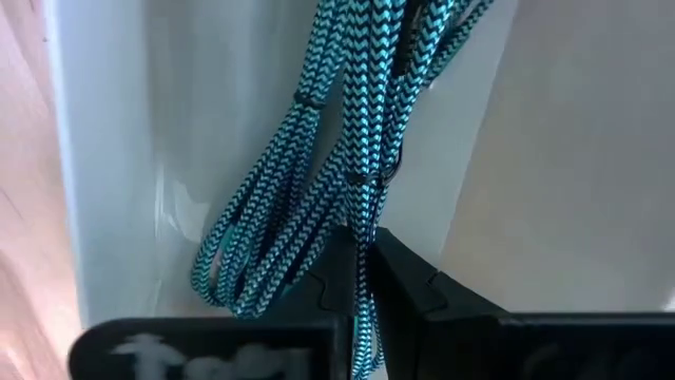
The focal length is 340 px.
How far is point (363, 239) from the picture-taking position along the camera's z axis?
9.6cm

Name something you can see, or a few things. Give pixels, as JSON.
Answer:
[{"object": "teal braided USB cable", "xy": [328, 158]}]

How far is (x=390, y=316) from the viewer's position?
0.078 m

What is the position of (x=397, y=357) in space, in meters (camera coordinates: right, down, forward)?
(0.014, 0.037, 0.074)

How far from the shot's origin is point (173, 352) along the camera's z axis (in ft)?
0.110

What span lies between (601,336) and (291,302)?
45 mm

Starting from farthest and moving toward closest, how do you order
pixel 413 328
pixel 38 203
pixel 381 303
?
1. pixel 38 203
2. pixel 381 303
3. pixel 413 328

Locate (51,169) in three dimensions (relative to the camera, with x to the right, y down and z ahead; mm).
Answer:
(-92, -6, 110)

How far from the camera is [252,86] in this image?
0.339ft

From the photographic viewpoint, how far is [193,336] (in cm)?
3.3

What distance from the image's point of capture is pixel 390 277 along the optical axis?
76 millimetres

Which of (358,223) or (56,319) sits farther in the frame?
(56,319)

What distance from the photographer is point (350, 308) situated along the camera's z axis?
0.062 metres

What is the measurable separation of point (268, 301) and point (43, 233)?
0.264 feet

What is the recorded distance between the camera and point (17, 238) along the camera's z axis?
4.48 inches

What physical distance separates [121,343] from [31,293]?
127mm

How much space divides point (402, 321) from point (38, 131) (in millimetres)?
120

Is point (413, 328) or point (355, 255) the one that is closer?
point (413, 328)
